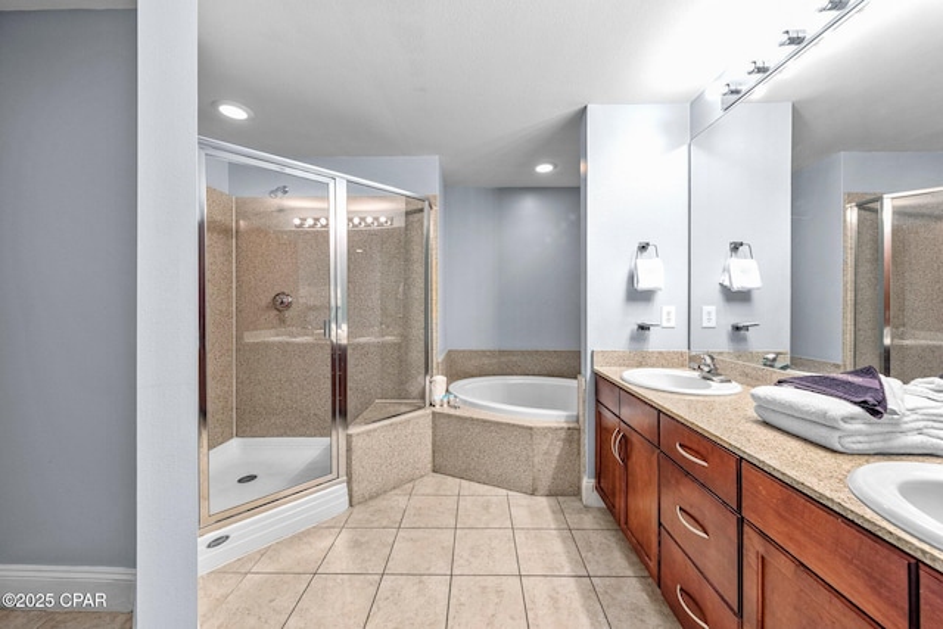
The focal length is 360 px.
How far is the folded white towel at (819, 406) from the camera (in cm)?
87.7
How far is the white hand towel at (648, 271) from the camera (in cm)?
201.6
